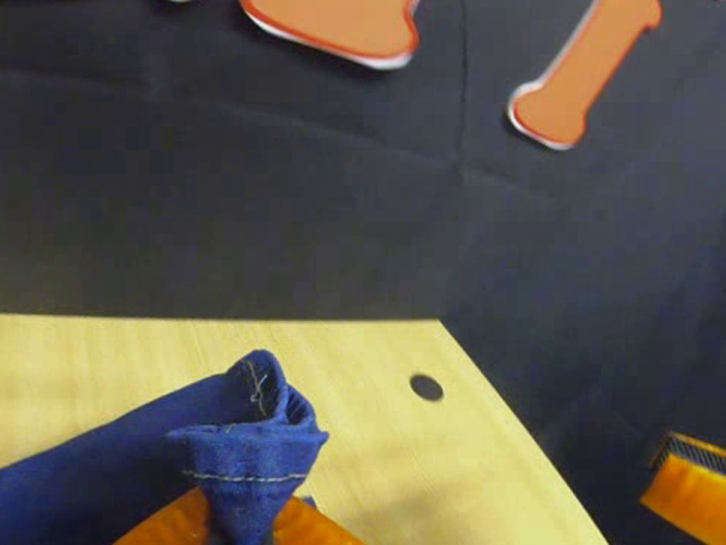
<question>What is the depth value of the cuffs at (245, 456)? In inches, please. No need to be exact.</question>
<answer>About 4 in from the camera.</answer>
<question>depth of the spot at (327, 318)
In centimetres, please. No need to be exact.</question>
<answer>The camera is 67 cm from the spot at (327, 318).</answer>
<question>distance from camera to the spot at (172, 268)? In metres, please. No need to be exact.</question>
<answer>I'd estimate 0.47 m.</answer>
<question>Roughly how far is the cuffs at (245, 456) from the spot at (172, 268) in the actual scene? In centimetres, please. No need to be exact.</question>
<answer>Close to 40 cm.</answer>
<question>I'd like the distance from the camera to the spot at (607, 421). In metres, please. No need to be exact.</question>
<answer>The spot at (607, 421) sits about 0.87 m away.</answer>
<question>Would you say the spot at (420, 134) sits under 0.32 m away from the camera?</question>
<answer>no</answer>
